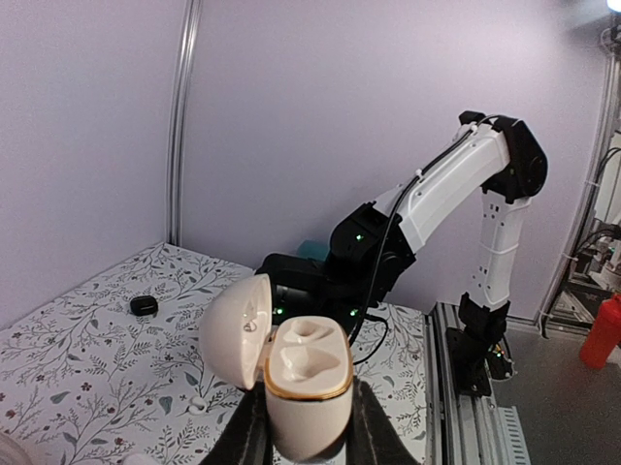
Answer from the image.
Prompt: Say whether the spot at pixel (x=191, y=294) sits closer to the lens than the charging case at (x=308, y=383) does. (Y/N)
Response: N.

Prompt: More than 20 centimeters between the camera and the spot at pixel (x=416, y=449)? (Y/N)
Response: Y.

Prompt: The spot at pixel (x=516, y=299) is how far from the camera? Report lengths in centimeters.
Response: 69.7 centimeters.

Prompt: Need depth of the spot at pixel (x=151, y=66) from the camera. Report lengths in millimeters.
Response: 649 millimeters.

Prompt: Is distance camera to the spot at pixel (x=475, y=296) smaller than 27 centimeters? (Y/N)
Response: N.

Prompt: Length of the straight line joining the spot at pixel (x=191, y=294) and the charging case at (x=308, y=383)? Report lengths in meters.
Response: 0.632 meters.

